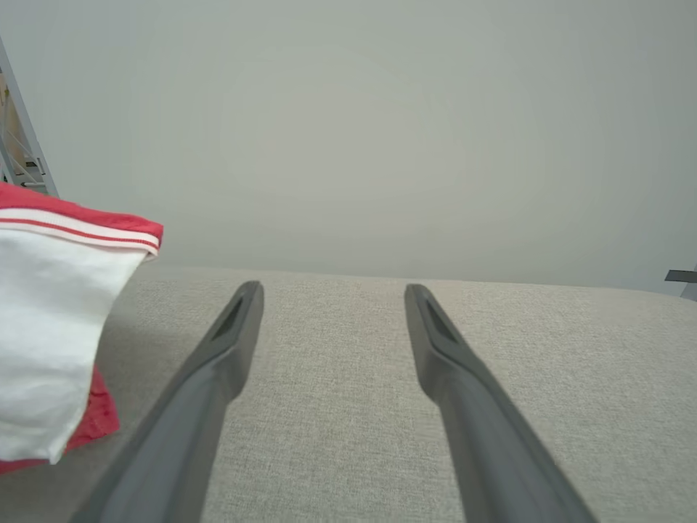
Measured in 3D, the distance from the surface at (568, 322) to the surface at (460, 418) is 337 millimeters.
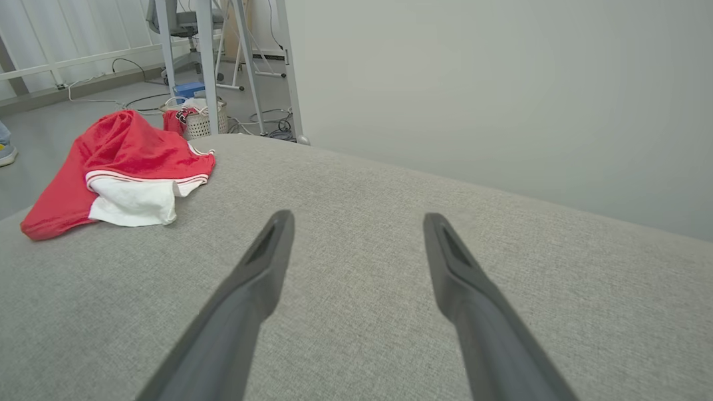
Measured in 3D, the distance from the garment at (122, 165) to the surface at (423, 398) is 405 millimeters.
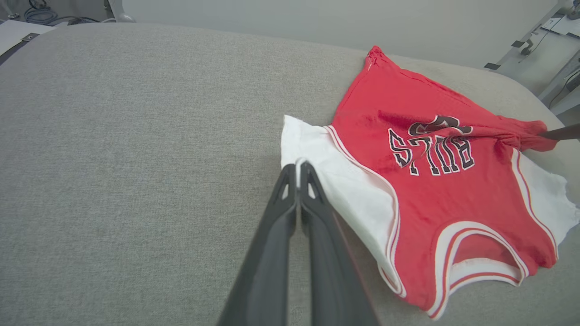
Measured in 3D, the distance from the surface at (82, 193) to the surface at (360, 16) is 679 millimeters.
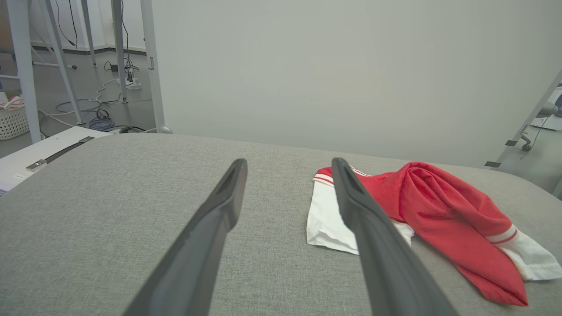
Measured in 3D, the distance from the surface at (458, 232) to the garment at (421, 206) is 54 millimeters.
